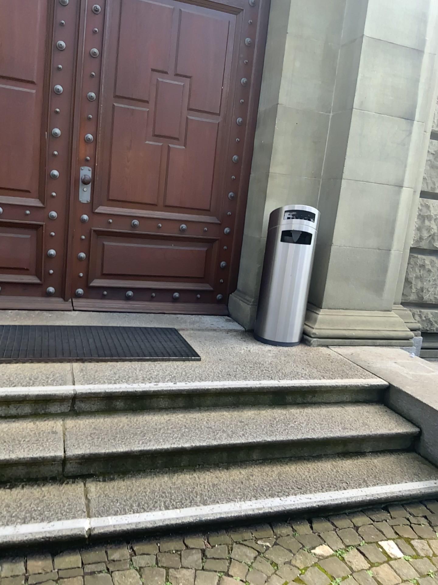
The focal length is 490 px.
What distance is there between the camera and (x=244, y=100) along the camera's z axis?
13.5 feet

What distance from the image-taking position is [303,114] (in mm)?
3855

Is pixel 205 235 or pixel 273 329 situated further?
pixel 205 235

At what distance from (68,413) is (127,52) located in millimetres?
2762

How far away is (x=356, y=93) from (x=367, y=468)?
105 inches

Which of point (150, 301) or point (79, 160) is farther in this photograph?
point (150, 301)

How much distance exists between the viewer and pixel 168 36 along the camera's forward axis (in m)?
3.82

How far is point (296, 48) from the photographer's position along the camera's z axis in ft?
12.3

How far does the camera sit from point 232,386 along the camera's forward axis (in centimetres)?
279

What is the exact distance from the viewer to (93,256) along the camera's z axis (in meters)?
3.97

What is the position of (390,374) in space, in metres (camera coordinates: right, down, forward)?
(1.15, 0.59, 3.25)

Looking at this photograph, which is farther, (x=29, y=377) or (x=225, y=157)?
(x=225, y=157)

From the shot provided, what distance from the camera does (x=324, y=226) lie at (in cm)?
384

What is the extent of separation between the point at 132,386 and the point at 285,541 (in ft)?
3.55

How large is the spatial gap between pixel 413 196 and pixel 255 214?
4.31 ft

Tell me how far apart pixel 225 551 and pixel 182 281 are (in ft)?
8.36

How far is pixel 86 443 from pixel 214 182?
8.42 feet

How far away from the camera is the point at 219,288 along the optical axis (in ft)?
14.5

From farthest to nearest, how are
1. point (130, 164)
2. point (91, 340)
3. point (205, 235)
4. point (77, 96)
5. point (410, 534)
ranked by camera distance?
point (205, 235) > point (130, 164) > point (77, 96) > point (91, 340) > point (410, 534)

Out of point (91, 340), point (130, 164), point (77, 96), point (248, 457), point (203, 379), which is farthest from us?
point (130, 164)

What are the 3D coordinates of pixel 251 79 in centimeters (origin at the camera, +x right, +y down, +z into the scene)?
(27, -172, 407)

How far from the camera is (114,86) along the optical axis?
377 centimetres

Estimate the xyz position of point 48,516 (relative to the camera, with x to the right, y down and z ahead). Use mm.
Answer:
(-681, 919, 1947)
